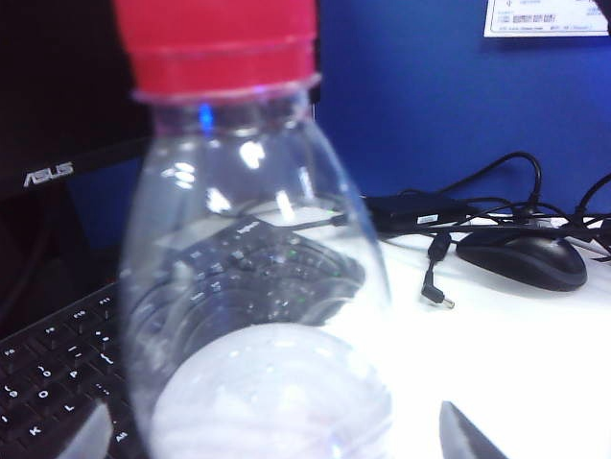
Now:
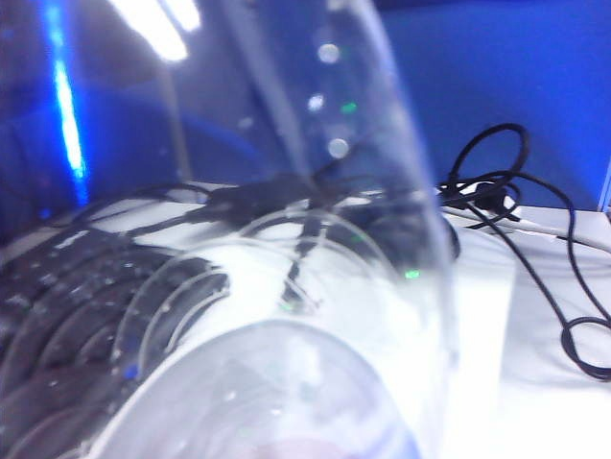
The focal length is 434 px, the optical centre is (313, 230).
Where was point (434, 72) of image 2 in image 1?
[571, 111]
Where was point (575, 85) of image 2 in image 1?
out of view
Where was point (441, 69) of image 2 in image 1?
[578, 109]
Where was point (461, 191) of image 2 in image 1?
[588, 225]
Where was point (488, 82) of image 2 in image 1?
out of view
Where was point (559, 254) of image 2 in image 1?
out of view
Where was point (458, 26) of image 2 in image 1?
[599, 71]
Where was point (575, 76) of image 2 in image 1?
out of view
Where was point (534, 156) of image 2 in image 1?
out of view
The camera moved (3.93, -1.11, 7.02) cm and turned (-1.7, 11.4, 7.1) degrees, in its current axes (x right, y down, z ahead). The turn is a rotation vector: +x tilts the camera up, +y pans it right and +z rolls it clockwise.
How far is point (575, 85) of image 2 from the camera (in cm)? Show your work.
Match in image 1: out of view, so can't triangulate
Depth by eye ≈ 41.5 cm
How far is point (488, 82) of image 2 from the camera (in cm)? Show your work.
Match in image 1: out of view, so can't triangulate
Depth by eye ≈ 44.8 cm
